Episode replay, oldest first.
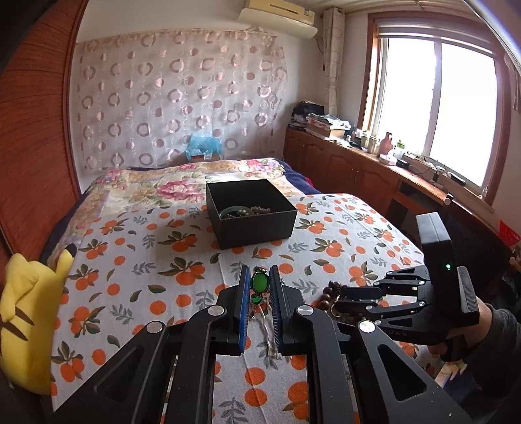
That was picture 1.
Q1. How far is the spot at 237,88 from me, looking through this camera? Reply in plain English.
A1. Its depth is about 1.745 metres.

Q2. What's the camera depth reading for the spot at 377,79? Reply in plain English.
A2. Depth: 1.405 metres.

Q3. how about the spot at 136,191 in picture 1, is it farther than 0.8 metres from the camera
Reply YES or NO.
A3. YES.

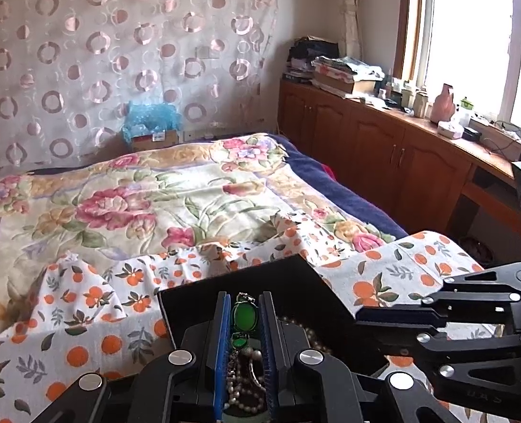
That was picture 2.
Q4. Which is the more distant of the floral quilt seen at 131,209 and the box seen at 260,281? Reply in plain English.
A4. The floral quilt sits farther back.

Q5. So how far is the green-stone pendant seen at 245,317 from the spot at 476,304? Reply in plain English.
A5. About 0.144 metres, straight-line.

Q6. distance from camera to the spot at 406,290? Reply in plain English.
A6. Close to 0.302 metres.

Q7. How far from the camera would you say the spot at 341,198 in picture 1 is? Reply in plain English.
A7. About 0.513 metres.

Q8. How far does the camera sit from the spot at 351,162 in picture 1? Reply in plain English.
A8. Around 1.474 metres.

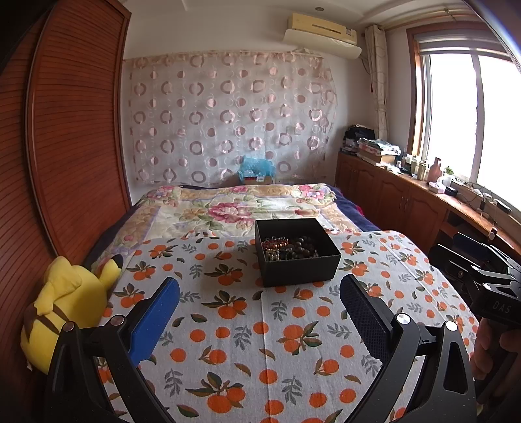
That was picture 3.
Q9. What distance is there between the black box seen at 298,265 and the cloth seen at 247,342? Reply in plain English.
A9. It comes to 0.137 metres.

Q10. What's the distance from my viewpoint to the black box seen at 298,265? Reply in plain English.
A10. I'd say 0.299 metres.

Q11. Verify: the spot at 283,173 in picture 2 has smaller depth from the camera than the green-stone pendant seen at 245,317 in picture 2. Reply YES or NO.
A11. NO.

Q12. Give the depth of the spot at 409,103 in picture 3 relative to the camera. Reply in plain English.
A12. That's 1.316 metres.

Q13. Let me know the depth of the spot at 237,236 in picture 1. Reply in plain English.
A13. It's roughly 0.300 metres from the lens.

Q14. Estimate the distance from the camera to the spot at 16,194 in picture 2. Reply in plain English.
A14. Roughly 0.851 metres.

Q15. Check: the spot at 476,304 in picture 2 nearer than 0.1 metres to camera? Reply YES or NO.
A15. NO.

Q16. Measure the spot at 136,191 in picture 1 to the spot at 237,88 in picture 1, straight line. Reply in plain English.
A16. They're about 1.489 metres apart.

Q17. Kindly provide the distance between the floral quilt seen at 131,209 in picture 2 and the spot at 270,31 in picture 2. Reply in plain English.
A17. Straight line: 1.658 metres.

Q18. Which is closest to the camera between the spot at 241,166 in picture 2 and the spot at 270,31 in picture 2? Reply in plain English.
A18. The spot at 241,166 in picture 2 is nearer the lens.

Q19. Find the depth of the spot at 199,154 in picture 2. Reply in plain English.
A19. Estimated at 1.234 metres.

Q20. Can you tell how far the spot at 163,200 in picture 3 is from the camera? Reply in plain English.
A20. 1.217 metres, roughly.

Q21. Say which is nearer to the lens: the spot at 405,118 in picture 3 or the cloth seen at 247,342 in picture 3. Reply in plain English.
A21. The cloth seen at 247,342 in picture 3 is closest.

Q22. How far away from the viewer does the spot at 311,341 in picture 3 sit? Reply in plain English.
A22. It's about 0.229 metres away.

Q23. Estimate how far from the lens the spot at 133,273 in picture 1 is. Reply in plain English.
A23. 0.238 metres or so.

